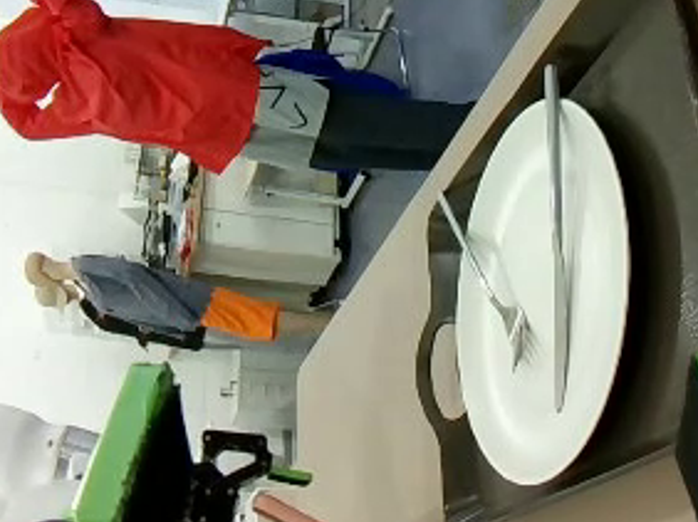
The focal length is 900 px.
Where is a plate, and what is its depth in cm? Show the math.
Pixel: (540, 293)
Edges: (533, 481), (547, 158)
Size in the image = sqrt((547 - 533)^2 + (481 - 158)^2) = 323 px
True size ≈ 21.7 cm
Depth = focal length * true size / size in the image = 900 * 21.7 / 323 = 60.5 cm
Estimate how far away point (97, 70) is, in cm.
249.1
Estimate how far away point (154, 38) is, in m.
2.589
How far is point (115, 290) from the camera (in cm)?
439.5
